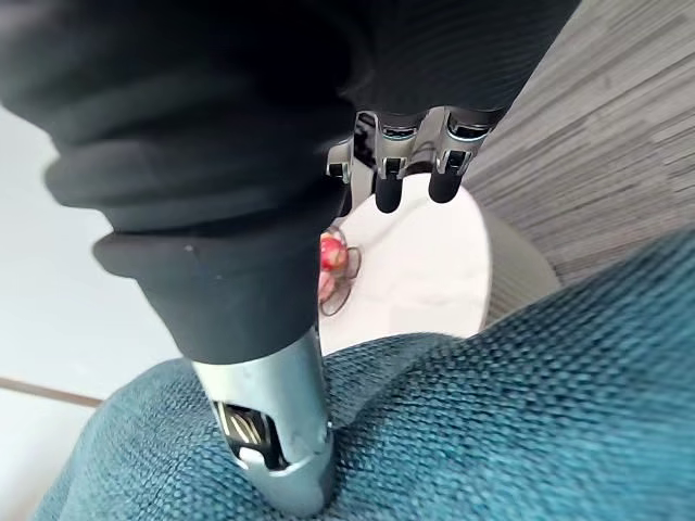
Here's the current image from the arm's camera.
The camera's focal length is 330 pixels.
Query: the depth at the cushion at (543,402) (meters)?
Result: roughly 0.059 m
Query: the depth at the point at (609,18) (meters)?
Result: roughly 0.797 m
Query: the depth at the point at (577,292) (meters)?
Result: roughly 0.068 m
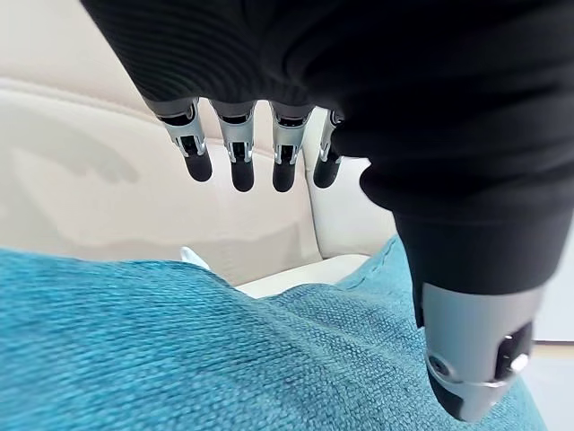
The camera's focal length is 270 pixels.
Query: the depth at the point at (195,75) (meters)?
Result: roughly 0.073 m
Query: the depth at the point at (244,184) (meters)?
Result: roughly 0.177 m
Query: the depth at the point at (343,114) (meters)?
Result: roughly 0.062 m
